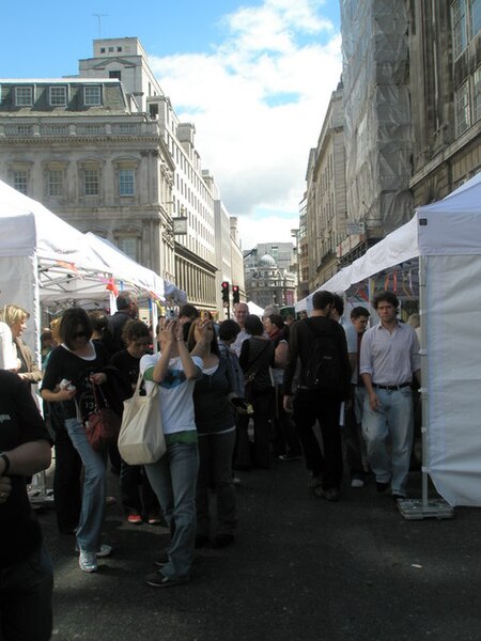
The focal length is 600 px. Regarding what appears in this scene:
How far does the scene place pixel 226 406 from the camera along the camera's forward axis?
461 cm

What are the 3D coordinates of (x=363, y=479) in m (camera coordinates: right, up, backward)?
(1.31, -1.69, -6.34)

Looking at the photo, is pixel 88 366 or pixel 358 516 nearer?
pixel 88 366

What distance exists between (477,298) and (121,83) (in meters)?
66.5

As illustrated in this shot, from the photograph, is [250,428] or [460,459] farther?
[250,428]

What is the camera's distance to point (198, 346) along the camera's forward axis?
4441 mm

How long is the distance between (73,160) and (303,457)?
57760 mm

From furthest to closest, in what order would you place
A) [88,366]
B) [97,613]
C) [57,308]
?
[57,308], [88,366], [97,613]

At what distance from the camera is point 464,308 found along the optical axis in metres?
5.26

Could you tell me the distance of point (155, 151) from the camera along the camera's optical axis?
195ft

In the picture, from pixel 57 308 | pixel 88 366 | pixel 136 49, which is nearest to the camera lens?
pixel 88 366

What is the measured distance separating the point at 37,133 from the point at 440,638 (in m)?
62.9

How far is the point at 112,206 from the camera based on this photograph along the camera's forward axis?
2349 inches

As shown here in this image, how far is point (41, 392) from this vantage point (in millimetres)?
4406

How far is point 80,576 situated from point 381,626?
2042 mm

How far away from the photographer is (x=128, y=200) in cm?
5984

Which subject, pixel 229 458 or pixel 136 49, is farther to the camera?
pixel 136 49

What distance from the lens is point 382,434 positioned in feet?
18.8

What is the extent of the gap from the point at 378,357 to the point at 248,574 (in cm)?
255

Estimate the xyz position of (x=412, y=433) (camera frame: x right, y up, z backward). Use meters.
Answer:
(1.64, -1.08, -5.70)

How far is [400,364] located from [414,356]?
8.2 inches

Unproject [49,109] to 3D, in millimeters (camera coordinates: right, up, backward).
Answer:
(-20728, 22935, -64688)

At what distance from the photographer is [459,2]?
20.2 meters
